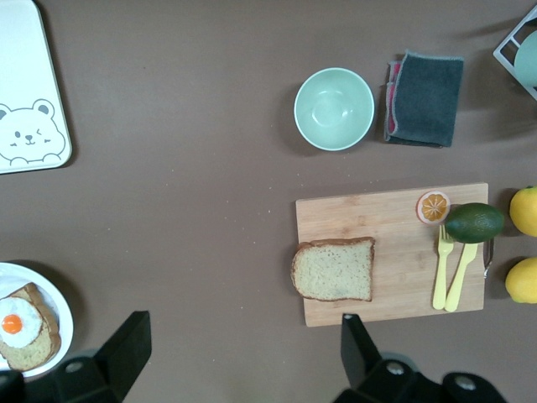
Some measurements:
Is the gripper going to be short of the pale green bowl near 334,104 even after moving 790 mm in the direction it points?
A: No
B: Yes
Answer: A
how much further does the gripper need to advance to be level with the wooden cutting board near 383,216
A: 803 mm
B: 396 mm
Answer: B
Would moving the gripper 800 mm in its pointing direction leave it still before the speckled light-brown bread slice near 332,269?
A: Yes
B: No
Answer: B
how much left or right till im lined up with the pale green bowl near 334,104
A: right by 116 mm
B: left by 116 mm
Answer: A
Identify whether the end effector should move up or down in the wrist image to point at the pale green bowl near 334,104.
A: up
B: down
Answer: A
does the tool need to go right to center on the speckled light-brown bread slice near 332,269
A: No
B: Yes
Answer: B
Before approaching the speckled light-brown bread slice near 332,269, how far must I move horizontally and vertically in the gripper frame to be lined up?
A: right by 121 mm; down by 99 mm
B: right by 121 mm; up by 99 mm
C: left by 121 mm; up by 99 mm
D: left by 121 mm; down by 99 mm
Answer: A
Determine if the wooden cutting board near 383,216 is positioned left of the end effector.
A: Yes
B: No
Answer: B
